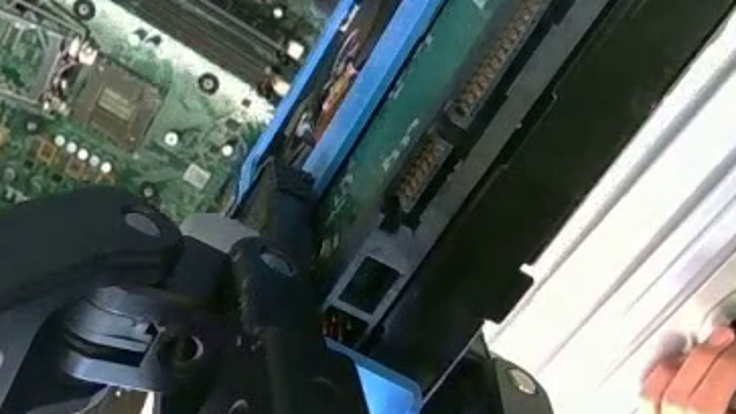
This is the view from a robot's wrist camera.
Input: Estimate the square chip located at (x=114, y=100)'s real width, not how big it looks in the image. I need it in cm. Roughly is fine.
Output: 4 centimetres
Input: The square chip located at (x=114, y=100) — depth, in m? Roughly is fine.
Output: 0.45 metres
